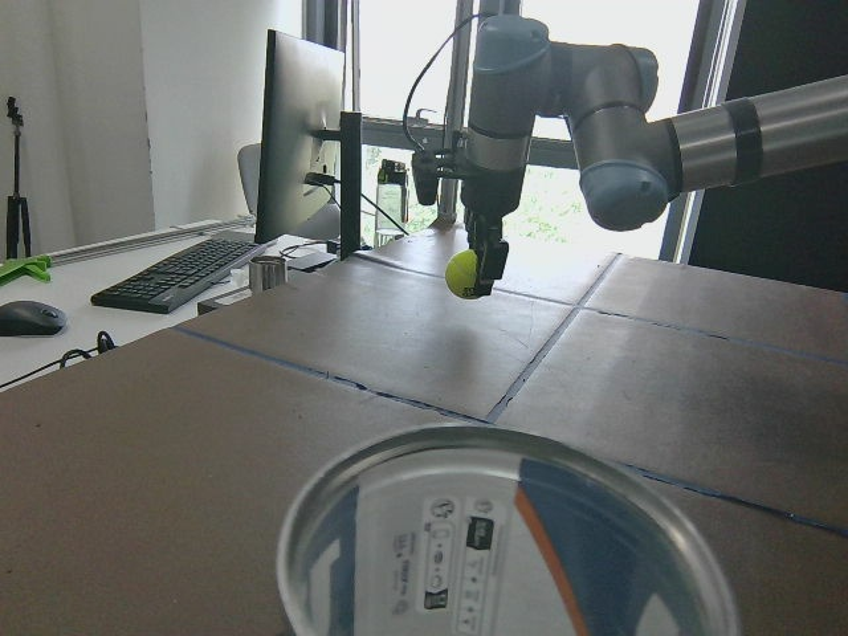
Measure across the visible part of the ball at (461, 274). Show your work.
True size ≈ 6.0 cm
Opposite edges: (460, 252), (463, 299)
Apparent size = √((463 − 460)² + (299 − 252)²) = 47 px
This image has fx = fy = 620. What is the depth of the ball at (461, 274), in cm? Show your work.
Distance from the camera = focal length × true size ÷ apparent size = 620 × 6.0 ÷ 47 = 79.1 cm
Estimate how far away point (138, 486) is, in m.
0.452
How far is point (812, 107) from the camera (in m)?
0.577
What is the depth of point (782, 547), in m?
0.440
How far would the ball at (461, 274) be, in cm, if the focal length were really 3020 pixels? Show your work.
Distance from the camera = focal length × true size ÷ apparent size = 3020 × 6.0 ÷ 47 = 385.5 cm
